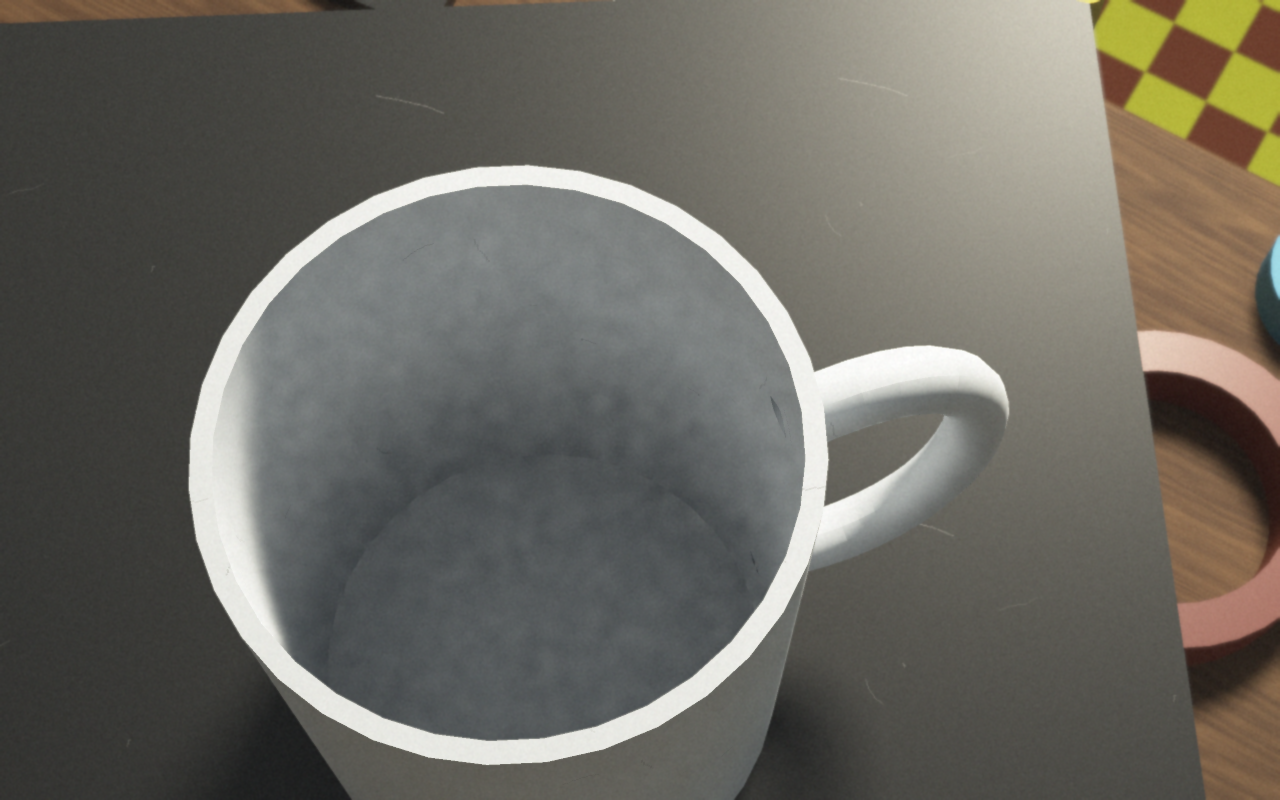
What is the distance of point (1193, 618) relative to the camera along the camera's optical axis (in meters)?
0.612

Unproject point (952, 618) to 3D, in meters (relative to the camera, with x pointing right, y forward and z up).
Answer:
(0.058, 0.379, -0.040)

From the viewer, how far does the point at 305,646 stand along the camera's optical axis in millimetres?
345

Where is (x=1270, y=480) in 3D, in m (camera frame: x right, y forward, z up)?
(0.199, 0.646, -0.025)

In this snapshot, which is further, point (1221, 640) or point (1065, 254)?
point (1221, 640)

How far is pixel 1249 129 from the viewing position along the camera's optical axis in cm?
152.4

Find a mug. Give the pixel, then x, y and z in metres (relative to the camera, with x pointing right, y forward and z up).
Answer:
(542, 488), at (-0.018, 0.384, -0.017)

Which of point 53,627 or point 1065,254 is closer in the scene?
point 53,627

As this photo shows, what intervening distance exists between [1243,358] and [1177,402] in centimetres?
2.8

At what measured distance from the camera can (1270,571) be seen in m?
0.618

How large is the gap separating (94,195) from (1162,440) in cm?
37.6

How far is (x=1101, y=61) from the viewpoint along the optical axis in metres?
1.546

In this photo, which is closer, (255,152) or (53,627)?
(53,627)

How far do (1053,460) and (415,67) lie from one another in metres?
0.152

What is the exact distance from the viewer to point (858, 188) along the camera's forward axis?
1.353ft

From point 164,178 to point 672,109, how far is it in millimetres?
104

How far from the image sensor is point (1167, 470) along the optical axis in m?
0.656

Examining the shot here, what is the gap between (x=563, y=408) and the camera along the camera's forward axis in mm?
364
